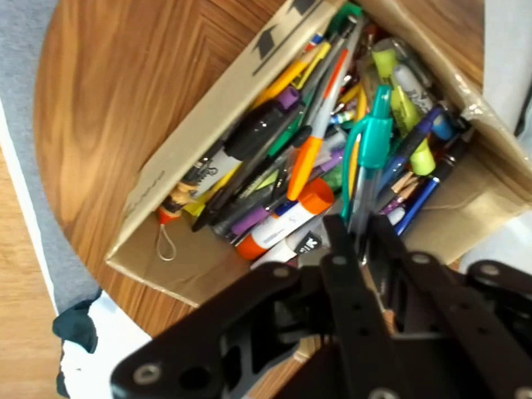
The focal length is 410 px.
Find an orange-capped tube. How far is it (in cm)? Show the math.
Location: (280, 227)
Edges: (243, 258), (329, 186)
Apparent span = √((329 - 243)² + (258 - 186)²) = 112 px
True span ≈ 10.7 cm
Depth = focal length × true span / apparent span = 410 × 10.7 / 112 = 39.2 cm
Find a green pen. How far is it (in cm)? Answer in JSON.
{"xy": [376, 144], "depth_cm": 15.0}
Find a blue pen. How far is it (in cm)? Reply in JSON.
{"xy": [419, 204], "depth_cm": 33.4}
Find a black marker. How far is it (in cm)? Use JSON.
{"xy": [257, 128], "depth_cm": 28.5}
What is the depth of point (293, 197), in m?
0.34
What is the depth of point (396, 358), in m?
0.08
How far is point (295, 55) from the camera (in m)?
0.21
